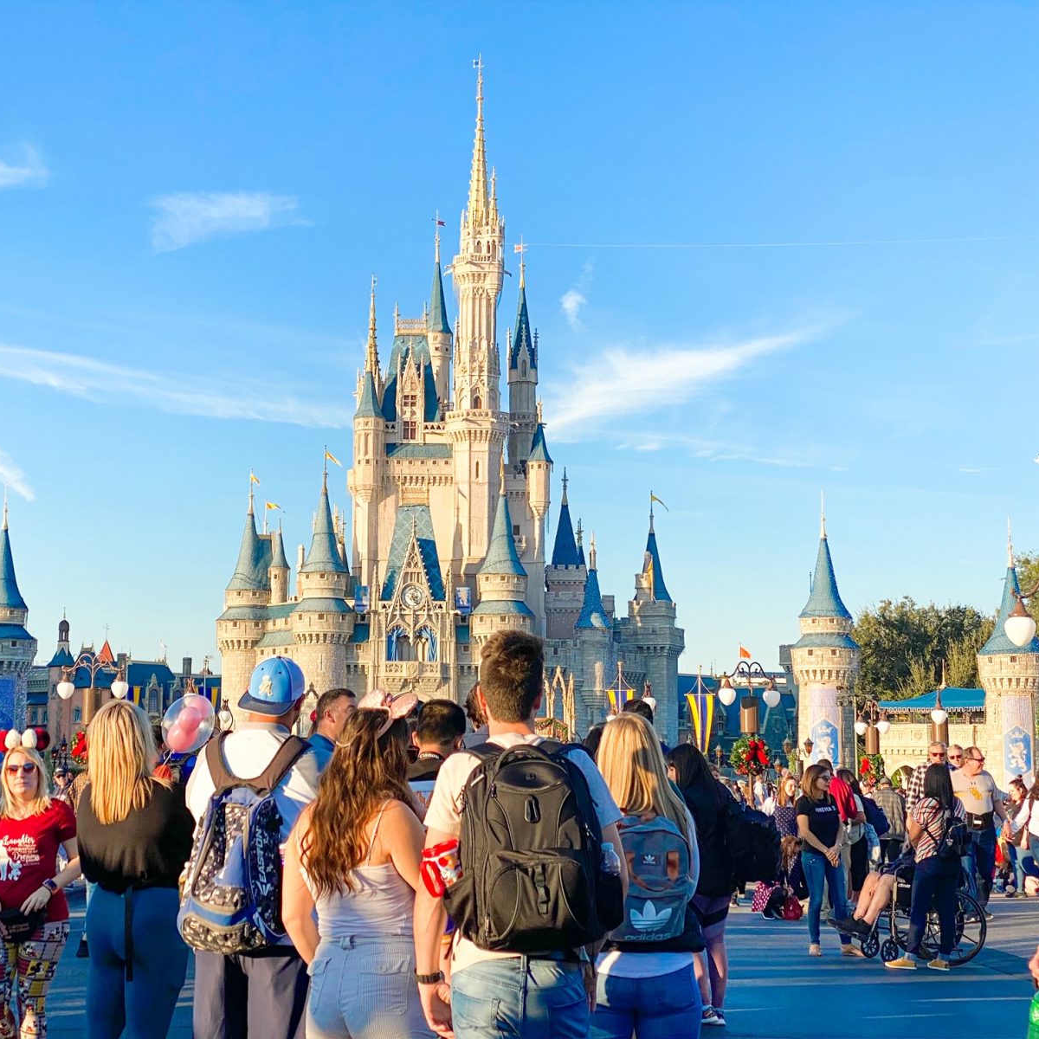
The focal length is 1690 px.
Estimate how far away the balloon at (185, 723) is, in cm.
844.5
